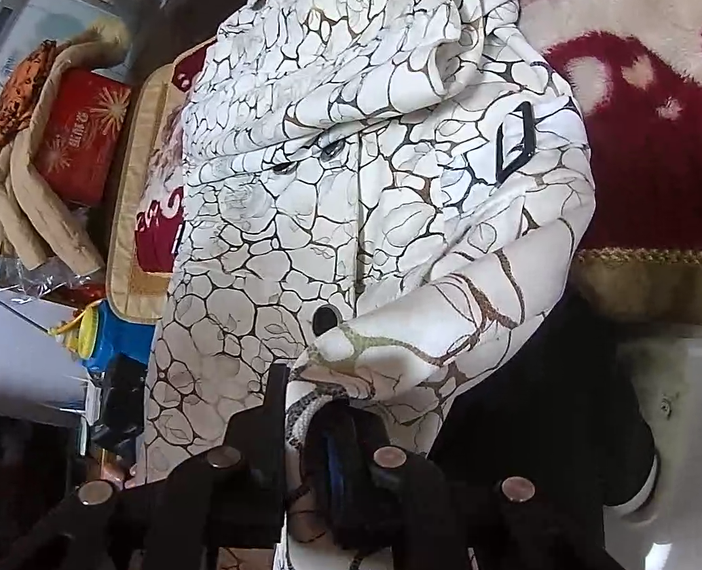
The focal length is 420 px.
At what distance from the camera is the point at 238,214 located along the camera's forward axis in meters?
0.34

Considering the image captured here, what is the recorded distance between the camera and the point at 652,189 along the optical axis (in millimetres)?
162

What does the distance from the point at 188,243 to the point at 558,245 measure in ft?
1.01

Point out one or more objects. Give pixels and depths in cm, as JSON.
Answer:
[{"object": "large white coat", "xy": [361, 167], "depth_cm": 27.0}, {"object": "red box", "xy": [83, 140], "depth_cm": 71.0}]

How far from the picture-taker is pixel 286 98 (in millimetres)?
298

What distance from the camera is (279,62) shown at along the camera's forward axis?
0.34 meters

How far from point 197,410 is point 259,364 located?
2.29 inches

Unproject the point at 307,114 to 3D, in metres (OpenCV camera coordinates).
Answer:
(-0.027, -0.112, 0.255)

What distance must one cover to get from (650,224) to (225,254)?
0.968 feet

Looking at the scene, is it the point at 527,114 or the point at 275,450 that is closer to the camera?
the point at 275,450

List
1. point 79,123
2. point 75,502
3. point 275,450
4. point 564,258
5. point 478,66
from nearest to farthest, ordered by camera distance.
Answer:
point 75,502 → point 275,450 → point 564,258 → point 478,66 → point 79,123

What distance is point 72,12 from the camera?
2.842ft

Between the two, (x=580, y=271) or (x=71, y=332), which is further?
(x=71, y=332)

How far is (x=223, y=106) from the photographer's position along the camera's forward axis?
1.231 ft

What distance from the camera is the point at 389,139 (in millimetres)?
251

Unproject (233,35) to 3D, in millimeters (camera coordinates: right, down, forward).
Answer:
(-146, -326, 454)

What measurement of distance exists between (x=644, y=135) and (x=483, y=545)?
0.623 feet

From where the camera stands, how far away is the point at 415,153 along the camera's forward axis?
0.766 feet
